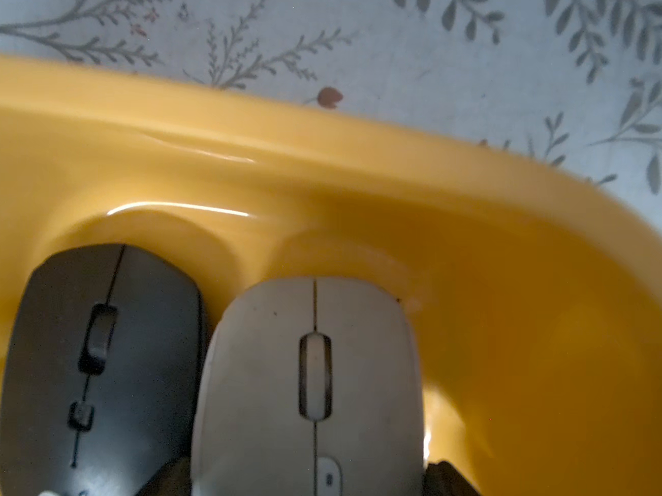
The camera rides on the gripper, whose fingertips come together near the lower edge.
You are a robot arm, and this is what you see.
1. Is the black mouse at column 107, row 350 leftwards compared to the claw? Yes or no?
Yes
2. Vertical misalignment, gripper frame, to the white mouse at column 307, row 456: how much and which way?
0.014 m up
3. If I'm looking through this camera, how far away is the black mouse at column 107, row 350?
0.094 m
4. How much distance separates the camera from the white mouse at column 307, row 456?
0.085 m
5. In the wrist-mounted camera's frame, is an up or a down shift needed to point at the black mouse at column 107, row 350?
Up
